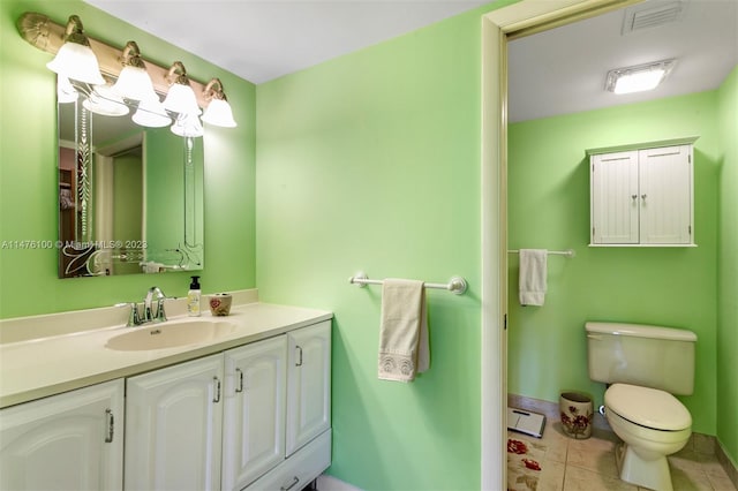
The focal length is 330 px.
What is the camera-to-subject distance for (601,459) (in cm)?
198

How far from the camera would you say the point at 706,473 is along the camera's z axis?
6.05 ft

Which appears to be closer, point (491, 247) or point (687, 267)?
point (491, 247)

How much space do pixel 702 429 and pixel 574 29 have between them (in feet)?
7.99

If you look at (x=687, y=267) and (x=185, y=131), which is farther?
(x=687, y=267)

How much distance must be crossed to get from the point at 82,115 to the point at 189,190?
1.62 ft

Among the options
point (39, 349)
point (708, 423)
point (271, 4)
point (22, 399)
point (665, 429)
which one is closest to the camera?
point (22, 399)

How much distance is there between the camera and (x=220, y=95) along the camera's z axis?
5.46ft

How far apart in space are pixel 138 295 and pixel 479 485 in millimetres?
1663

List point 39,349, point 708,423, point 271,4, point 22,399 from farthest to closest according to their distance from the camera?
point 708,423 > point 271,4 > point 39,349 > point 22,399

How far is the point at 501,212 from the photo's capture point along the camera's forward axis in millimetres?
1309

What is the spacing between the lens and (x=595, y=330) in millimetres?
2158

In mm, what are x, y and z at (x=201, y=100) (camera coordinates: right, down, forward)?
(-874, -754, 1708)

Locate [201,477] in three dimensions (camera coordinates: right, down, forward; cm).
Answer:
(-57, 79, 112)

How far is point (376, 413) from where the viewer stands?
155 cm

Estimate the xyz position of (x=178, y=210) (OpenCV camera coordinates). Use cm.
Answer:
(-95, -18, 163)

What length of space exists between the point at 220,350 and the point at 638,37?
7.40 feet

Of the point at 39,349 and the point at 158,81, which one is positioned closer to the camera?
the point at 39,349

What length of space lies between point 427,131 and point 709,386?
7.66 ft

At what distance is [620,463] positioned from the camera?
6.05ft

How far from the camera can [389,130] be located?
1550mm

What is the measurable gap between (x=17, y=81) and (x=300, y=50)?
1094mm

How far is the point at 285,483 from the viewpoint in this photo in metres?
1.41
